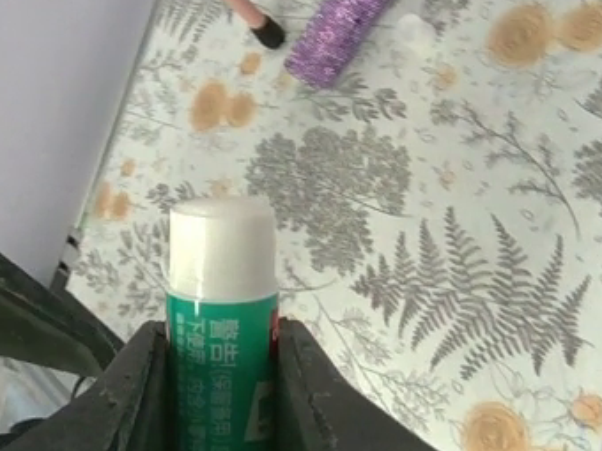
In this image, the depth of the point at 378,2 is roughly 53.3 centimeters.
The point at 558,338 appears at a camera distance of 43.1 centimeters.
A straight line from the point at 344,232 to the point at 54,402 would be 38.4 centimeters long.
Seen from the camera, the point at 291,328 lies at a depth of 13.8 centimeters.
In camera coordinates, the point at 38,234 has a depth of 82.6 centimeters.
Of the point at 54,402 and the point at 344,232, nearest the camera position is the point at 344,232.
